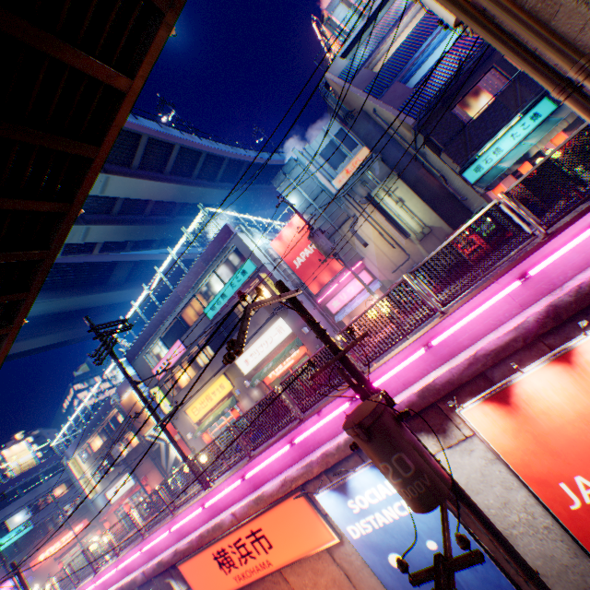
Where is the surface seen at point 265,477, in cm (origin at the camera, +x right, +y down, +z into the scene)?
(-94, 571, 921)

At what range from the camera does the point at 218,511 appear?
10195mm

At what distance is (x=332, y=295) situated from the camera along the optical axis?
21000 millimetres

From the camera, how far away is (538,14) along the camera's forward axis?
3852 mm

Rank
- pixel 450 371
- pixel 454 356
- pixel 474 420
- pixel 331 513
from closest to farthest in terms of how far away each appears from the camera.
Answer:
1. pixel 474 420
2. pixel 450 371
3. pixel 454 356
4. pixel 331 513

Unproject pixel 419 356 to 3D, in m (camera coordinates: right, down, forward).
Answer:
(2.94, 1.44, 6.95)

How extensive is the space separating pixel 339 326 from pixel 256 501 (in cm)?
1372

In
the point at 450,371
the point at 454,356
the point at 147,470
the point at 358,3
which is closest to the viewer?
the point at 450,371

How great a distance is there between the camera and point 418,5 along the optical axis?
1784cm

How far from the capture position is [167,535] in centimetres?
1143

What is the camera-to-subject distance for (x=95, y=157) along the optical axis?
7.21 m

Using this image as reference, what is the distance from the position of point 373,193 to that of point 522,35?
1494cm

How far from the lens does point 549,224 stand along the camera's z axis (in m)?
6.09

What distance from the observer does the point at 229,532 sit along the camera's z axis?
9477 mm

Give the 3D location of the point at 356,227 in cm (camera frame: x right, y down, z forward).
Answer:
(399, -441, 1919)

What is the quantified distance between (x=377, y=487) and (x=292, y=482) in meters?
2.56

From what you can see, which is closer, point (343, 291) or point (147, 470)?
point (343, 291)

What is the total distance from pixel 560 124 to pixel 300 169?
1305cm

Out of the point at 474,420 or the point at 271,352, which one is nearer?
the point at 474,420

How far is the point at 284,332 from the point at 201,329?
7.09m

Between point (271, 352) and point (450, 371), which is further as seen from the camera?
point (271, 352)

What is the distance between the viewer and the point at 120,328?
1384 centimetres

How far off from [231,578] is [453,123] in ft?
67.1
